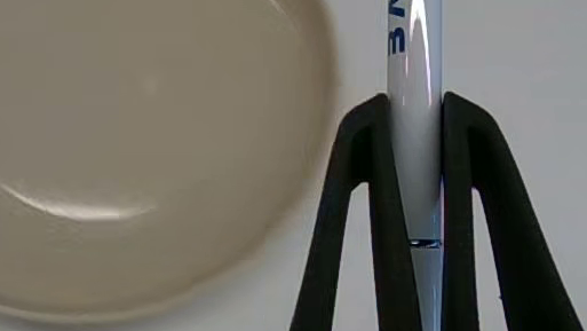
What distance separates the point at column 20, row 45 from the camera? I need it in inches. Answer: 14.3in.
Give the depth of the point at column 175, row 12 relative to the camera. I need it in inches. Answer: 15.0in from the camera.
At what distance from the camera does the point at column 232, row 278 appear? I need it in inches. Answer: Estimated at 13.9in.
Can you tell how far the point at column 41, row 78 is from the camera? I need it in inches. Answer: The point at column 41, row 78 sits about 14.2in away.
depth of the point at column 187, row 107
I need it in inches. Answer: 14.5in from the camera.
